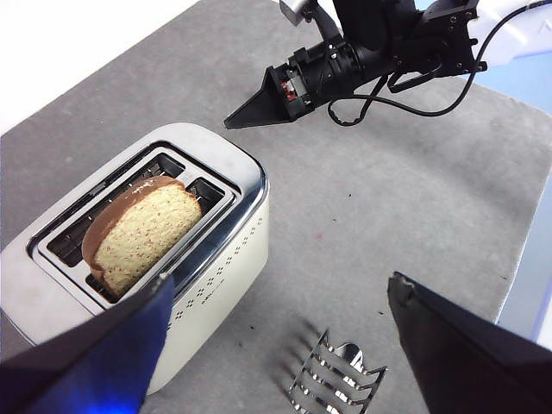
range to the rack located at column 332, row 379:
46.2 cm
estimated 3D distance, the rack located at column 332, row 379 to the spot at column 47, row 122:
60.3 cm
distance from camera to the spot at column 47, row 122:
66.1 cm
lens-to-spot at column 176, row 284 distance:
33.3 cm
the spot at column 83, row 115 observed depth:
67.5 cm
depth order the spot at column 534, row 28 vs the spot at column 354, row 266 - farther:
the spot at column 354, row 266
